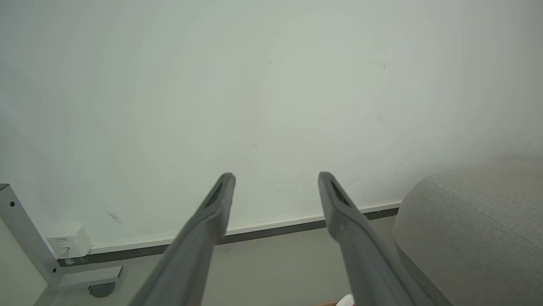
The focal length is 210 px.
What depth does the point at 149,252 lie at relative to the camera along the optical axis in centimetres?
71.6

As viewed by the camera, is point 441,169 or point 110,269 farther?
point 441,169

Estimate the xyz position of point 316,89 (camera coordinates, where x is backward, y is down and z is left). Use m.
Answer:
(-0.618, -0.215, -0.133)

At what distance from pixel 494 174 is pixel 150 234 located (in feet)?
3.33

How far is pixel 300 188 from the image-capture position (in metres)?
0.75

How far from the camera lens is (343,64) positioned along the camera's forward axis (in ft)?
1.98

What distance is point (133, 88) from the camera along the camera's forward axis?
523mm

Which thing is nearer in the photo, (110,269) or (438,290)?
(438,290)

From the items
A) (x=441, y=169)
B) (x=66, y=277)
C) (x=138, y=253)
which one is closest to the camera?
(x=66, y=277)

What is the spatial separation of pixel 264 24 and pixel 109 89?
43.0cm

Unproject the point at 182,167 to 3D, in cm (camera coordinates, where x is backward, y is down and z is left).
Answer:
(-63.1, 1.7, 27.2)

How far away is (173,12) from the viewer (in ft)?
1.57

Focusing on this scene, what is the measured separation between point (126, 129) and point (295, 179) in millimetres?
533

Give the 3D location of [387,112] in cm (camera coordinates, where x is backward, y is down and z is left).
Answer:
(-69.6, -16.5, -39.3)

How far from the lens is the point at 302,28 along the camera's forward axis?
1.788 feet

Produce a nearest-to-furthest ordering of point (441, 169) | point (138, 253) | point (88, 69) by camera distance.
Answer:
point (88, 69), point (138, 253), point (441, 169)

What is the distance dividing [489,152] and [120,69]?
139.8cm

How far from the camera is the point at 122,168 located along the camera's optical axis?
596mm

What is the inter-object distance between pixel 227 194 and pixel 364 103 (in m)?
0.69

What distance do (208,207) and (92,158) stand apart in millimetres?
682

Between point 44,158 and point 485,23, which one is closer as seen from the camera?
point 44,158

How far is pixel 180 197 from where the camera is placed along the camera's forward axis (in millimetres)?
669

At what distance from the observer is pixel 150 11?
1.535 feet
